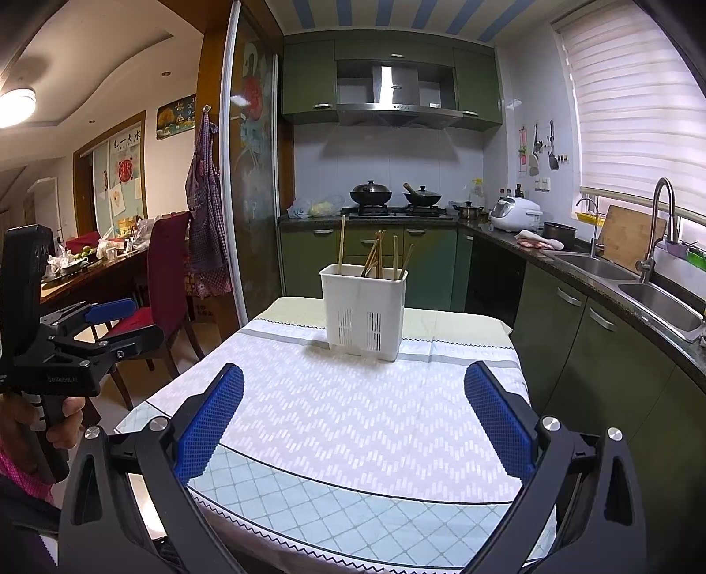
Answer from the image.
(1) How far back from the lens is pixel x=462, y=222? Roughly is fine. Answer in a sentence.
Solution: The camera sees pixel x=462, y=222 at a depth of 175 cm.
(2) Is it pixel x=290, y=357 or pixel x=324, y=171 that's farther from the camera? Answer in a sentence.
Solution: Comparing pixel x=290, y=357 with pixel x=324, y=171, the object at greater depth is pixel x=324, y=171.
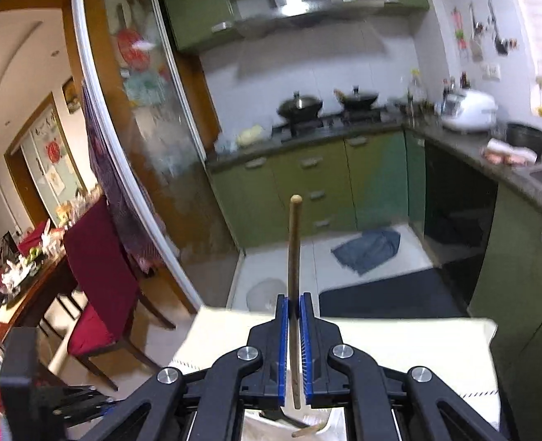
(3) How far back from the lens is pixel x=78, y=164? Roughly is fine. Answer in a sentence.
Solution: The camera sees pixel x=78, y=164 at a depth of 227 cm.
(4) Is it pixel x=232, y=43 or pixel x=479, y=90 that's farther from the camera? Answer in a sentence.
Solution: Comparing pixel x=232, y=43 with pixel x=479, y=90, the object at greater depth is pixel x=232, y=43.
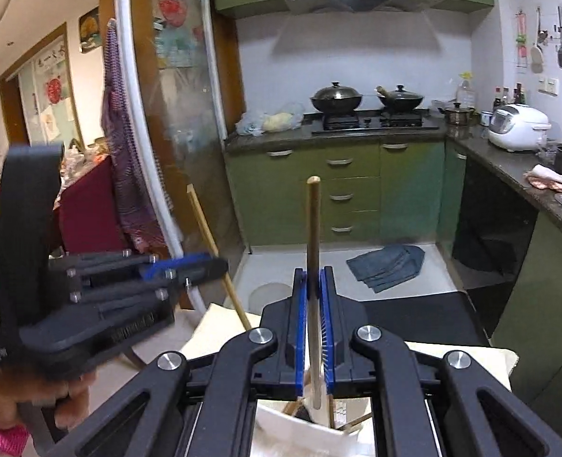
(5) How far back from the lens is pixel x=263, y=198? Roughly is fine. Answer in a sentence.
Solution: The camera sees pixel x=263, y=198 at a depth of 180 cm.
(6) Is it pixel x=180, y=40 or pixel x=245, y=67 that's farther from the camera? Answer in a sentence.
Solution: Comparing pixel x=180, y=40 with pixel x=245, y=67, the object at greater depth is pixel x=245, y=67.
